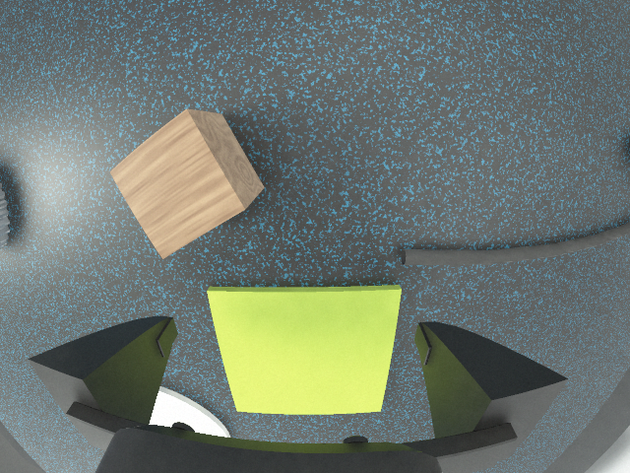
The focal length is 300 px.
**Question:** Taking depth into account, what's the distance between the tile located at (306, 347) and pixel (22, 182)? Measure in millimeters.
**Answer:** About 174 mm

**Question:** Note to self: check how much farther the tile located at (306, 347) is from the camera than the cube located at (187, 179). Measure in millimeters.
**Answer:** About 53 mm

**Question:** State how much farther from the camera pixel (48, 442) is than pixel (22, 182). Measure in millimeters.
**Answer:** About 108 mm

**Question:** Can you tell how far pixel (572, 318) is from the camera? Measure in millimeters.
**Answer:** About 133 mm

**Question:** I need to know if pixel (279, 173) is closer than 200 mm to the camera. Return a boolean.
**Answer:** True

